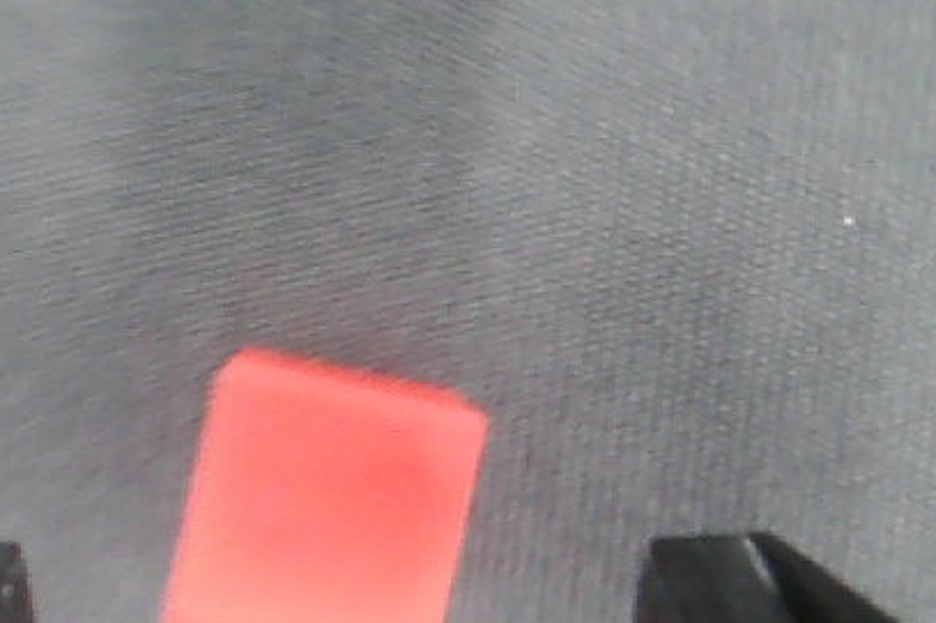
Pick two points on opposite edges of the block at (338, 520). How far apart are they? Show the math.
Physical size ≈ 3.6 cm
Edge pixels: (191, 488), (461, 548)
Size in the image = √((461 − 191)² + (548 − 488)²) = 277 px
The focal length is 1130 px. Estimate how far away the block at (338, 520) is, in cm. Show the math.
Distance from the camera = focal length × physical size ÷ size in the image = 1130 × 3.6 ÷ 277 = 14.7 cm
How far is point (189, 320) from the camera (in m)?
0.171
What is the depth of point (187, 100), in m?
0.171
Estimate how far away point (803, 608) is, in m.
0.096
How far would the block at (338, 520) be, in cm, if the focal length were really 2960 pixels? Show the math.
Distance from the camera = focal length × physical size ÷ size in the image = 2960 × 3.6 ÷ 277 = 38.5 cm
